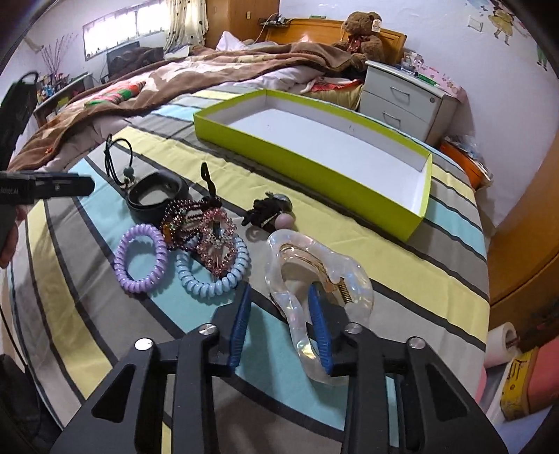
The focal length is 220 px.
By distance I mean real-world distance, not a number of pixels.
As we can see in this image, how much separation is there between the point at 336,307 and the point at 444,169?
326 mm

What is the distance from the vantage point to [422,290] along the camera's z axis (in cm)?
14.0

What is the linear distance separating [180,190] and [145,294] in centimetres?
9.1

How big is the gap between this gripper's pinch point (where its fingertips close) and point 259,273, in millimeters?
24

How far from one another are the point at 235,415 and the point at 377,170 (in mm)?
266

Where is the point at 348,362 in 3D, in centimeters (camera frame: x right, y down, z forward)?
(2.5, 4.5, 6.3)

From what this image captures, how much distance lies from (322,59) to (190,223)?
1121mm

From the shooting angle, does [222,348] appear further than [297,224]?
No

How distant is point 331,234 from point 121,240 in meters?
0.171

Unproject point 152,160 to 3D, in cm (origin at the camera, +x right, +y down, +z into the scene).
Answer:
(-15.5, -9.2, 22.3)

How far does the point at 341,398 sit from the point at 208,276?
0.393ft

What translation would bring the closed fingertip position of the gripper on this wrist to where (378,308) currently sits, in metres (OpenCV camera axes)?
(0.069, 0.015, 0.003)

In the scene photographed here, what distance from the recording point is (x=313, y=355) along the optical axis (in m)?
0.088

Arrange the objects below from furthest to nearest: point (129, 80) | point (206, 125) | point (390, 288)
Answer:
point (129, 80)
point (206, 125)
point (390, 288)

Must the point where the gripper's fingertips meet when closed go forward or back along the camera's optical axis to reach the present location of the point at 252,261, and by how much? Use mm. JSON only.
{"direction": "forward", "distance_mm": 23}

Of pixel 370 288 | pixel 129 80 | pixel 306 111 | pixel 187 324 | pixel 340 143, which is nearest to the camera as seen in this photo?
pixel 370 288

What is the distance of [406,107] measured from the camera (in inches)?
27.54

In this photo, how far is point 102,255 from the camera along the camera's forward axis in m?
0.142

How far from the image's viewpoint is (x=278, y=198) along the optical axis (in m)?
0.164

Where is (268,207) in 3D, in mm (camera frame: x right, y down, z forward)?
(-7, -20, 161)

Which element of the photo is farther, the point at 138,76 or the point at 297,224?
the point at 138,76

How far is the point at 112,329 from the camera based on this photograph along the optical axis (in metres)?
0.108

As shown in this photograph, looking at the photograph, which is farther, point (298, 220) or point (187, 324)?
point (298, 220)

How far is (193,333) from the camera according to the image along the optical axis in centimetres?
7.2

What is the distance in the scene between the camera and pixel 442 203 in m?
0.206

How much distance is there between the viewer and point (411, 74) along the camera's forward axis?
2.278ft

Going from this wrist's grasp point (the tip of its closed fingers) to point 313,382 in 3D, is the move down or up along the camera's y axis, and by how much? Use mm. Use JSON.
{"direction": "down", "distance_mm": 51}
